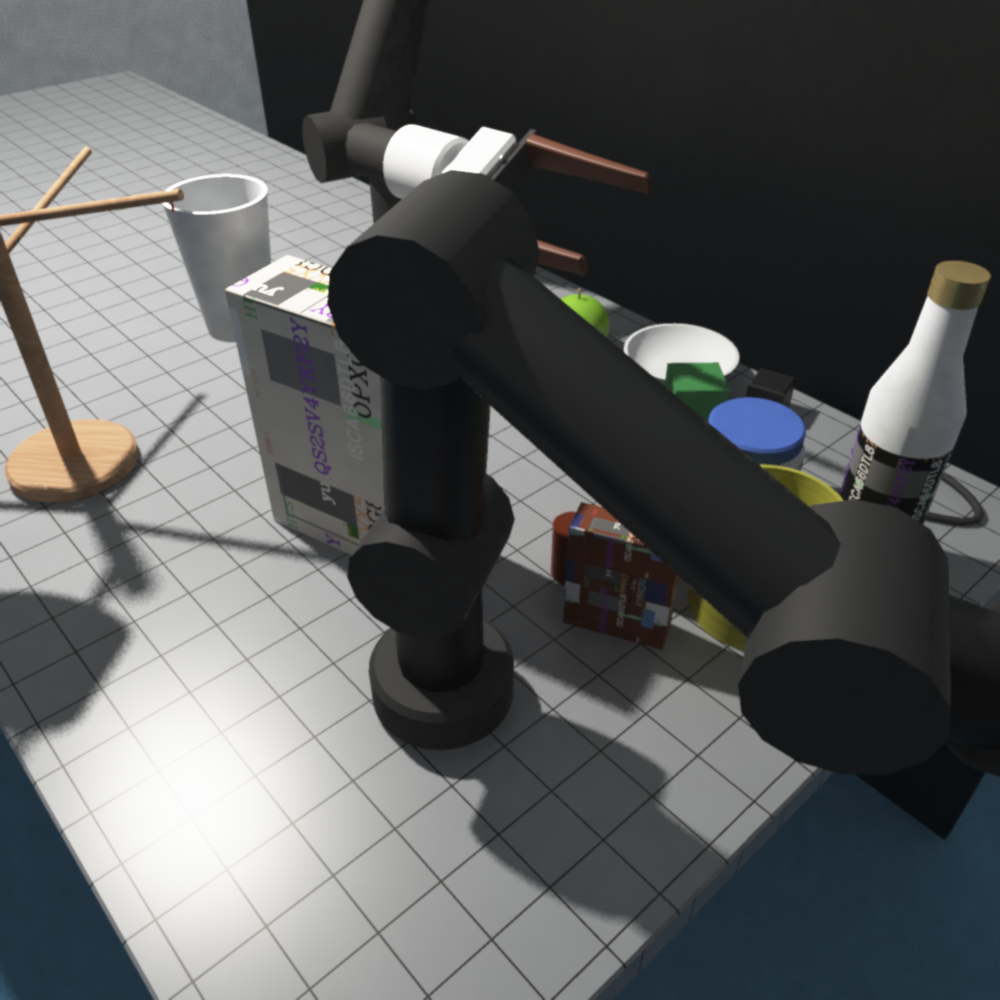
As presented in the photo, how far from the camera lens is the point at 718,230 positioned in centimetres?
118.2

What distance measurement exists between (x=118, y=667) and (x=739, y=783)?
1.329 feet

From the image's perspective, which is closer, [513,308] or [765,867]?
[513,308]

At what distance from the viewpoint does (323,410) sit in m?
0.610

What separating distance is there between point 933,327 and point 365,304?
0.366 meters

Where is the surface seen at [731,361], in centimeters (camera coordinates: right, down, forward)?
(22.0, -13.2, 87.0)

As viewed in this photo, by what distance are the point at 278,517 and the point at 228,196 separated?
241 millimetres

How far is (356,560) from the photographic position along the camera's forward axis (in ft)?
1.571

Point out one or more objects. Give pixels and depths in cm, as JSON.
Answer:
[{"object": "box", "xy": [616, 581], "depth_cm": 59.4}, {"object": "bottle", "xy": [918, 401], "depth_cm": 57.4}]

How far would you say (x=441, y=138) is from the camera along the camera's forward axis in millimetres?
712

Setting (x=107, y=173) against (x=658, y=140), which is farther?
(x=107, y=173)

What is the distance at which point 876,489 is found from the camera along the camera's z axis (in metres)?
0.618

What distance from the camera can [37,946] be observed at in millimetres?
1231

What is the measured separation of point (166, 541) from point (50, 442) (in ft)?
0.552

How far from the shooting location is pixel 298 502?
688 mm

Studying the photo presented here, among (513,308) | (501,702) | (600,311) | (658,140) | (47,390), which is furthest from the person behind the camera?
(658,140)

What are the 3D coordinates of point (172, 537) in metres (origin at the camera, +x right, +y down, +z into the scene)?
(-0.253, 0.029, 0.707)

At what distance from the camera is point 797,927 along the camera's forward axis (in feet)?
4.096
